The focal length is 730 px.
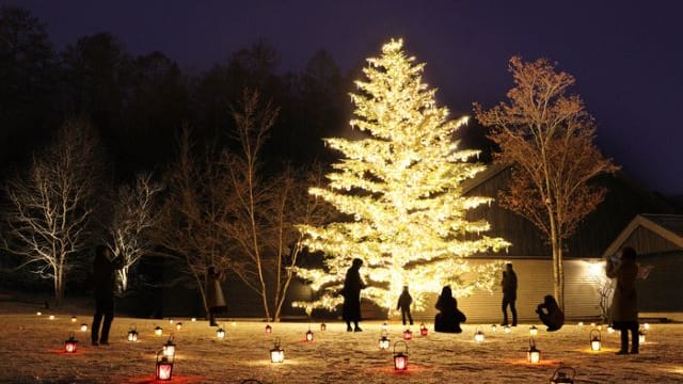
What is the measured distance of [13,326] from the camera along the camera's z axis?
20812mm

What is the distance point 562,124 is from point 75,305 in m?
30.7

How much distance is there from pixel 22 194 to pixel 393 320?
21.9 meters

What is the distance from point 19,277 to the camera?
47.3 m

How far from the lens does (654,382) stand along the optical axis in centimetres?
985

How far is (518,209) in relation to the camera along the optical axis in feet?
113

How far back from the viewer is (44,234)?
40750mm

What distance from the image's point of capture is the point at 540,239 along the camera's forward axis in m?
36.0

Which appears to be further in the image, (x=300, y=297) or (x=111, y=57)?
(x=111, y=57)

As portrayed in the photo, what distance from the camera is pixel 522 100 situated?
30.5m

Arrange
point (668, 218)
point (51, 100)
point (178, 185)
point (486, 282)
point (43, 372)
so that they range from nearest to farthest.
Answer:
point (43, 372)
point (486, 282)
point (668, 218)
point (178, 185)
point (51, 100)

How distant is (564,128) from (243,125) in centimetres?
1387

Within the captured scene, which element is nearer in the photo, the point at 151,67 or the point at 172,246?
the point at 172,246

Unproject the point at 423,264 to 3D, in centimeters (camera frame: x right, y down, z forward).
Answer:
(368, 324, 3269)

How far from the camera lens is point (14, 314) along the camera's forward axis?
3300cm

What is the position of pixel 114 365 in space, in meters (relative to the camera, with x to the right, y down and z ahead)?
(-3.57, 2.73, 11.41)

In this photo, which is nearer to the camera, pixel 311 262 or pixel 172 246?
pixel 172 246

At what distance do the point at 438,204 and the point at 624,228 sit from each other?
532 inches

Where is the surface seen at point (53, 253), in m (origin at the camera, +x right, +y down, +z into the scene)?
(-15.51, 3.31, 39.12)

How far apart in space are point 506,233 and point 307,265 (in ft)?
44.1

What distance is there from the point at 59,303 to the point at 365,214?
21.0 m

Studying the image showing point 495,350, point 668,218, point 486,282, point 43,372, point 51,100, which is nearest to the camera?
point 43,372

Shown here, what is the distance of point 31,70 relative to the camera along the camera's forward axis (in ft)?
211
